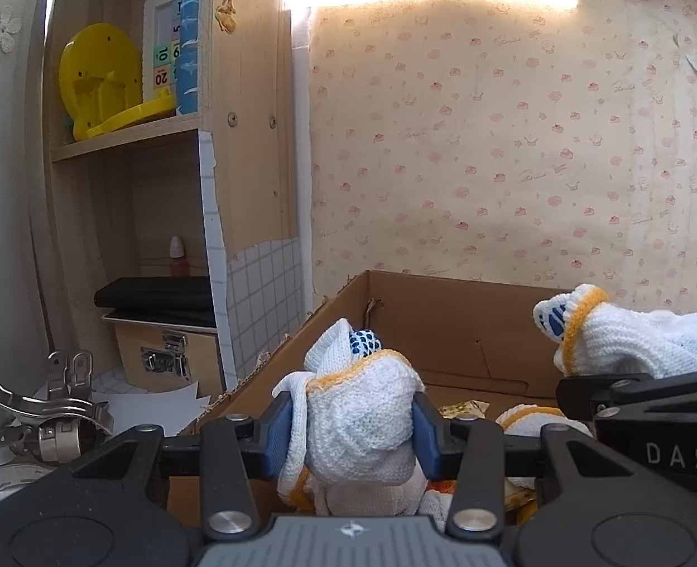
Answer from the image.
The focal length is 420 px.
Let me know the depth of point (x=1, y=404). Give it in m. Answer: The camera is 0.233m from point (x=1, y=404).
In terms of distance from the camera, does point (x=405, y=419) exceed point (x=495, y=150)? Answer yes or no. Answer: No
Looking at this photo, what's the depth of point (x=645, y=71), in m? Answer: 0.259m or so.
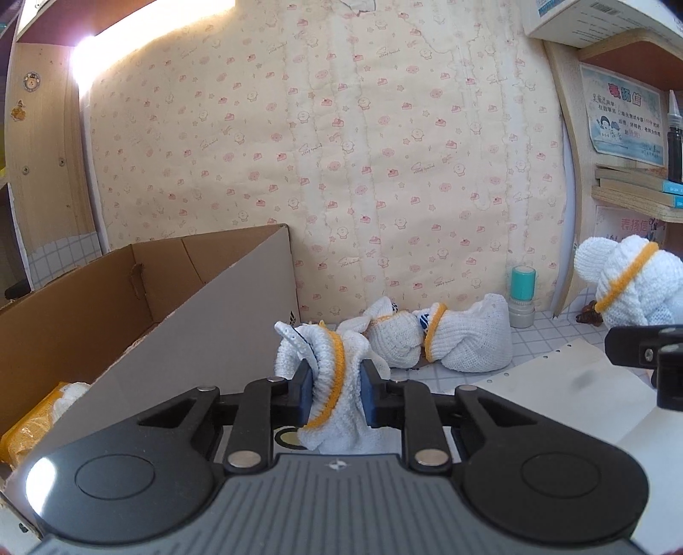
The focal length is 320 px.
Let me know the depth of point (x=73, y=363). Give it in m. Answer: The camera is 0.238m from point (x=73, y=363).
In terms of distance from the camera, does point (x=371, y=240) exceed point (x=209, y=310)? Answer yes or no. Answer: Yes
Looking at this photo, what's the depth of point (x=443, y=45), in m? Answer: 0.225m or so.
